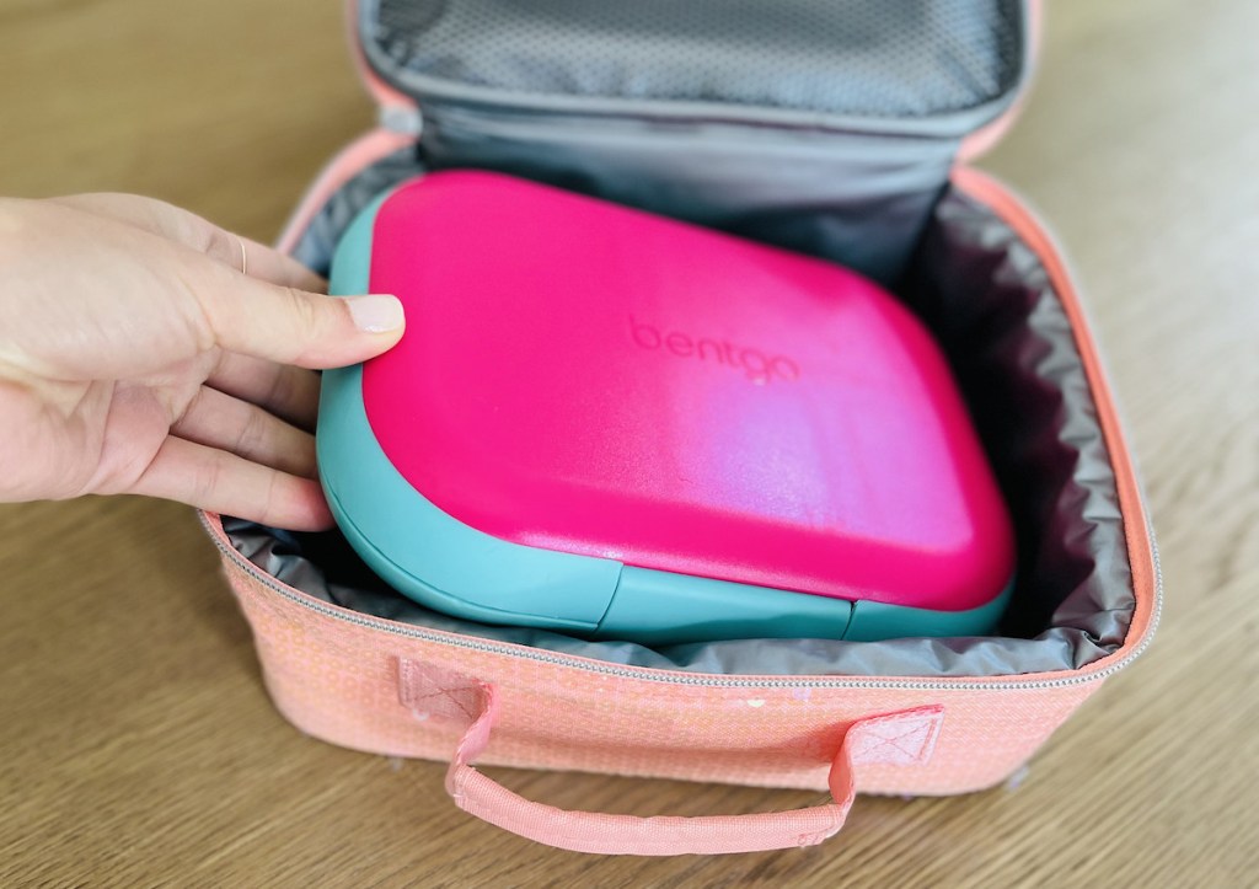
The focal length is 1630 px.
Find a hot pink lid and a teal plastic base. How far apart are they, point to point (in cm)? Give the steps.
Hot pink lid: pixel (675, 399), depth ≈ 47.8 cm
Teal plastic base: pixel (542, 573), depth ≈ 44.7 cm
Gap across the image ≈ 6.1 cm
Depth gap = 47.8 - 44.7 = 3.1 cm
Distance = sqrt(gap across the image^2 + depth gap^2) = sqrt(6.1^2 + 3.1^2) = 6.8 cm
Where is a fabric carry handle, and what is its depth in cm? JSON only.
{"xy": [665, 831], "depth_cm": 43.9}
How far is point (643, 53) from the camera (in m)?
0.545
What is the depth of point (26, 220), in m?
0.411
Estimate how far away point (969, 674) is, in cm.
45.6
